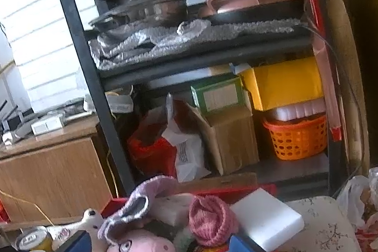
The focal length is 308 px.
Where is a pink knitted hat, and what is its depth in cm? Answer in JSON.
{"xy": [213, 220], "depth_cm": 33.1}
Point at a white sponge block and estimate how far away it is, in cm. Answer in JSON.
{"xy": [267, 218], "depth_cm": 33.7}
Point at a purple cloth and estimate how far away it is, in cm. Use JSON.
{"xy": [133, 204], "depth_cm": 33.7}
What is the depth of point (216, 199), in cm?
34.7
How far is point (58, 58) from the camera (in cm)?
101.0
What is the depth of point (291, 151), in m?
0.82
